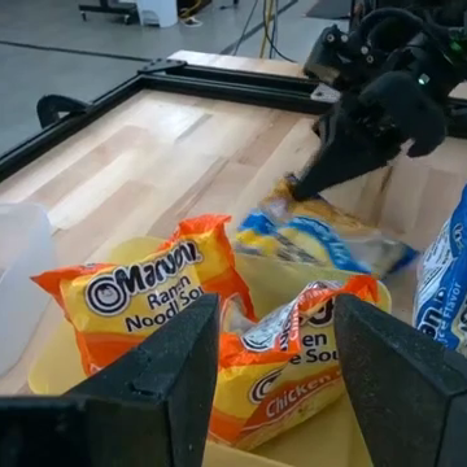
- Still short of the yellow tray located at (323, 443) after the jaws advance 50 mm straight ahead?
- Yes.
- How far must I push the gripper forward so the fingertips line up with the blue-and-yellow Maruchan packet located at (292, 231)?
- 207 mm.
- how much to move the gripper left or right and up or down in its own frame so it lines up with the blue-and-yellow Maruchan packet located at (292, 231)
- 29 mm right, 50 mm down.
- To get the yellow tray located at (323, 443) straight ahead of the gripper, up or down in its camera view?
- Down.
